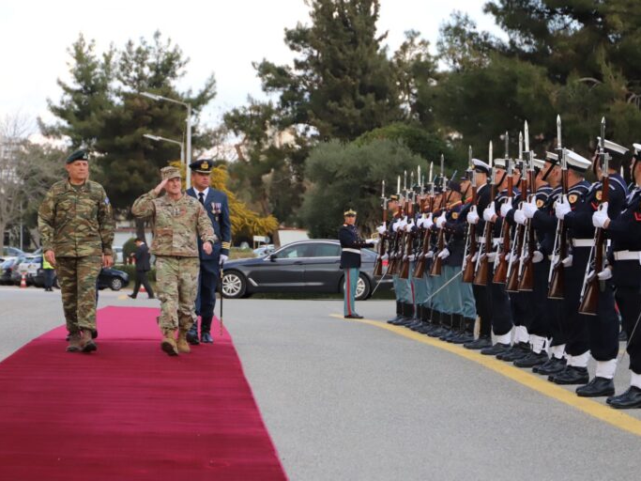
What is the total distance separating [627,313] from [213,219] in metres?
5.10

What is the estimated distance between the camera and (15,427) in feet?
22.7

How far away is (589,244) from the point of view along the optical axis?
9516mm

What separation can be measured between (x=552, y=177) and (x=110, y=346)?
15.3 ft

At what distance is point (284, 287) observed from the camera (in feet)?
85.8

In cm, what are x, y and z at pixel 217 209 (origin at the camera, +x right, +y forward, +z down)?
(-111, 1227, -34)

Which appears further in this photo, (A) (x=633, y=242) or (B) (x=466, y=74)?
(B) (x=466, y=74)

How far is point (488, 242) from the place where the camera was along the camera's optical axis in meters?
12.2

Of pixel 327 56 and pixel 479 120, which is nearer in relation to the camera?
pixel 479 120

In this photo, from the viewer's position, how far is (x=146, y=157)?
68637mm

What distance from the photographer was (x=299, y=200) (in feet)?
243

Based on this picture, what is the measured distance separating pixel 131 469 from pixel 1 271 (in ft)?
136

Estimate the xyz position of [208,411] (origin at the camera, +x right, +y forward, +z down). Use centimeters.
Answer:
(-76, 780, 116)

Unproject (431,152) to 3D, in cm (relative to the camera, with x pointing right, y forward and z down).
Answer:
(545, 5624, -432)

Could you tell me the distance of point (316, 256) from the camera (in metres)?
26.4

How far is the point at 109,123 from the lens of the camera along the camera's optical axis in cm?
6696

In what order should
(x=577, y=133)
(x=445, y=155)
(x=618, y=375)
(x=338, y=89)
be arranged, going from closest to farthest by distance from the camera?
(x=618, y=375), (x=577, y=133), (x=445, y=155), (x=338, y=89)

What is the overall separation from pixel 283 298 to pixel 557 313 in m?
19.0

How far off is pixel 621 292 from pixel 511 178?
3.17 metres

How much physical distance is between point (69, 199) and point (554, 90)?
24.2 m

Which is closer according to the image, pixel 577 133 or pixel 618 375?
pixel 618 375

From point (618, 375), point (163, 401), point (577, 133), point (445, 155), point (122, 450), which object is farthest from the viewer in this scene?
point (445, 155)

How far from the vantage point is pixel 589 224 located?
30.5 ft
